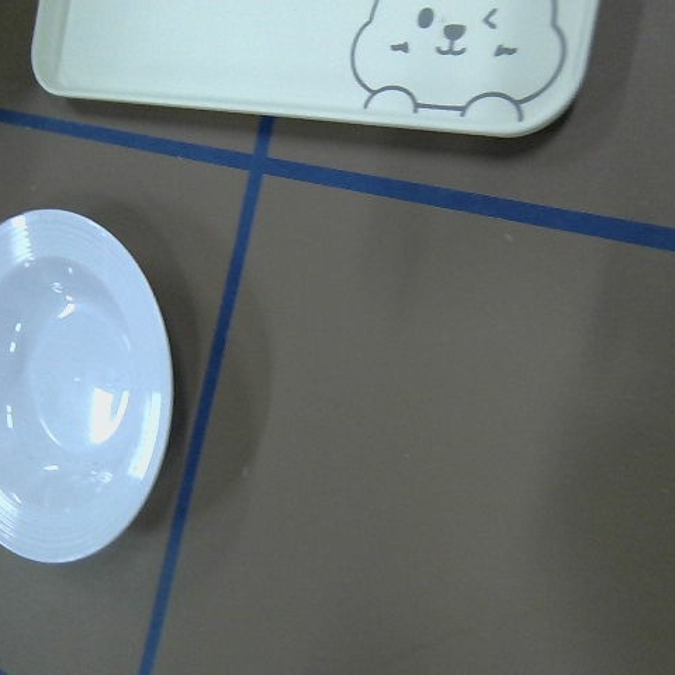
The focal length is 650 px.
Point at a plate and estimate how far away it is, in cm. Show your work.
Position in the image: (52, 387)
Edge pixels: (52, 210), (52, 561)
Size in pixels = 561 - 210 = 351 px
True size ~ 22.2 cm
Distance = focal length * true size / size in pixels = 650 * 22.2 / 351 = 41.1 cm
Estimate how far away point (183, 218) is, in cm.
41.2
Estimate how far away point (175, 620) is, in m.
0.403
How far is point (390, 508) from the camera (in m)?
0.340
